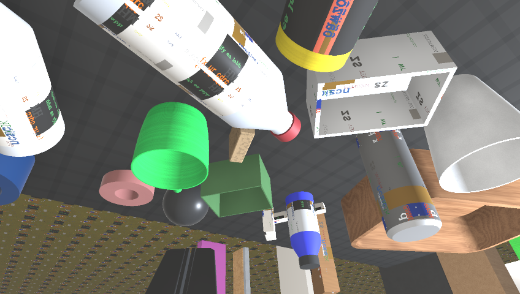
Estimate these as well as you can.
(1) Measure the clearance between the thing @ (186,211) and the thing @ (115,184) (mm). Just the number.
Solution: 18
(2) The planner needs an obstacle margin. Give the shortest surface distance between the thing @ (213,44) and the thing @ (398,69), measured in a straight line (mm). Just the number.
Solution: 11
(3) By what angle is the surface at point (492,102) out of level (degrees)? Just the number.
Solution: 81
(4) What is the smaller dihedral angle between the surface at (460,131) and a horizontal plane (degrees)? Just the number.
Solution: 81
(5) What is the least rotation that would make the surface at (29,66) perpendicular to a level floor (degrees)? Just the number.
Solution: 18
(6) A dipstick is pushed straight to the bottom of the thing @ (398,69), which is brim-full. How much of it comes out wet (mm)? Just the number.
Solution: 48
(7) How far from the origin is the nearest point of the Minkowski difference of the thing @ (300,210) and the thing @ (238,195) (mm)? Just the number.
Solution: 63
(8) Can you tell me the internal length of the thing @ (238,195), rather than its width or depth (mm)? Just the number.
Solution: 78
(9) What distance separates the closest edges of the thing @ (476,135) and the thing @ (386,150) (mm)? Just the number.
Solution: 13
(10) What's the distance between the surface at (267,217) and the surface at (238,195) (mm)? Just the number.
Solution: 69
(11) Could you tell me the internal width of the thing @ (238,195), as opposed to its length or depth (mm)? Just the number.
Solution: 65
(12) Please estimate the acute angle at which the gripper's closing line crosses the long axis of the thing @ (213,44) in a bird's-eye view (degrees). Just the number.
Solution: 53
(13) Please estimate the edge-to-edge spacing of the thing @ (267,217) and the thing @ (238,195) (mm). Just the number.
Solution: 58
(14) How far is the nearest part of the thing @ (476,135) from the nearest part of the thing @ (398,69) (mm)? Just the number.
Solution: 13
